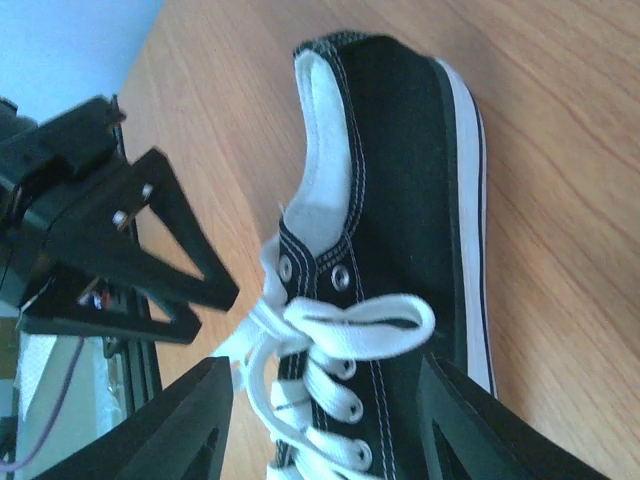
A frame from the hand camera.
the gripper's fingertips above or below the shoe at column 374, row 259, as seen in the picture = below
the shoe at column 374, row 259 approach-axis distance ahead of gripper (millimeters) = 61
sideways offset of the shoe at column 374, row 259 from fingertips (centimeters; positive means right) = +1.8
